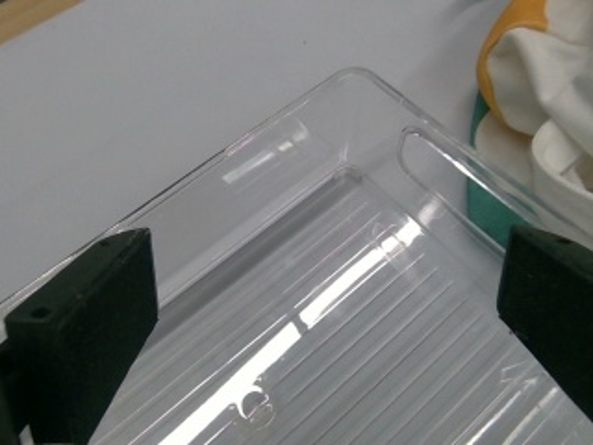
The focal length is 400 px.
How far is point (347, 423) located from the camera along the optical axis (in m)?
0.184

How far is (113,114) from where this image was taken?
0.921 ft

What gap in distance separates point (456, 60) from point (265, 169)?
6.20 inches

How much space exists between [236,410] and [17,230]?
175mm

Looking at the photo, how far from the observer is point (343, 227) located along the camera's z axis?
22.9 cm

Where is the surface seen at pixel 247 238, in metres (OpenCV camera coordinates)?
(-0.028, 0.009, 0.230)

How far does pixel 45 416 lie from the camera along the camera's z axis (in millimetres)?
64

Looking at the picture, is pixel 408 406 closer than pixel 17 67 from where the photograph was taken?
Yes

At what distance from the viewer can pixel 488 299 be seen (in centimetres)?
20.6

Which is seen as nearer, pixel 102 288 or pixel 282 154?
pixel 102 288

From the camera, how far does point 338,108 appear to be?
0.270m

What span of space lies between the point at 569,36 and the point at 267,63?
0.183 meters

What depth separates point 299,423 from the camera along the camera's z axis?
18.5 centimetres

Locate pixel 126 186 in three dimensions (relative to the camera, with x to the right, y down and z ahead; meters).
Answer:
(-0.108, -0.023, 0.252)

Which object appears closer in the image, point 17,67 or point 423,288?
point 423,288

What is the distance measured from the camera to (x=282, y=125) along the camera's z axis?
26.6cm

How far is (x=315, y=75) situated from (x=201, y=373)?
0.683ft

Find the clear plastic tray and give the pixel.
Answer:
(338, 279)
